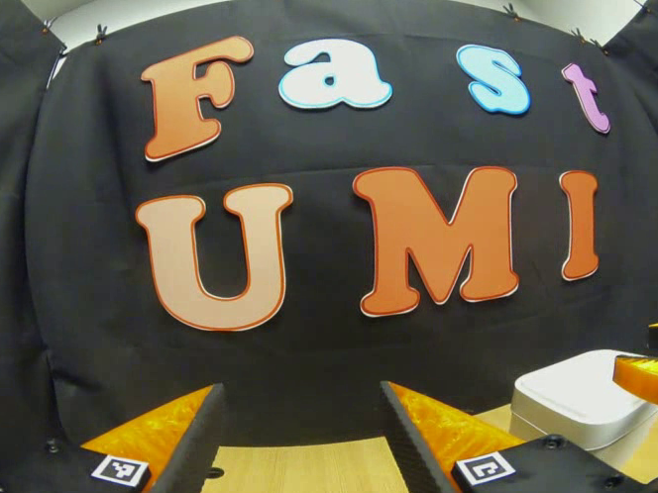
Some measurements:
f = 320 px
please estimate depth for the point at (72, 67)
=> Around 13.7 inches
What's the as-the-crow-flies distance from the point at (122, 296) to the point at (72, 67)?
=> Around 19.7 inches
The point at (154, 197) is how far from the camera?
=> Around 14.7 inches
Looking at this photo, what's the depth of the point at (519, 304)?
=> Around 16.3 inches
